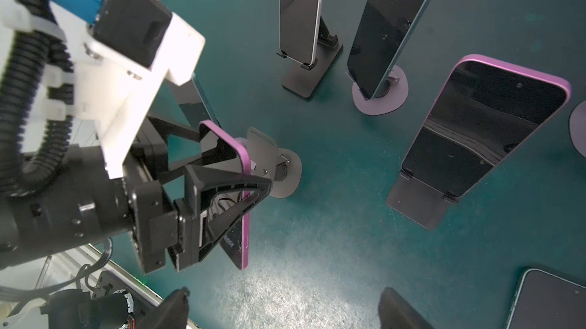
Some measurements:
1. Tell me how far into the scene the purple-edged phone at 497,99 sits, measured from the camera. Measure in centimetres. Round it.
17cm
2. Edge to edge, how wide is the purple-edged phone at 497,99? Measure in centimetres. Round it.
8cm
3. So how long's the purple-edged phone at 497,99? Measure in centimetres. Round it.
20cm
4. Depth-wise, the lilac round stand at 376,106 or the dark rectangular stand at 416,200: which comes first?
The dark rectangular stand
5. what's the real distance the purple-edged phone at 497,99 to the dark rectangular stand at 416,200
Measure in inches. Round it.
7in
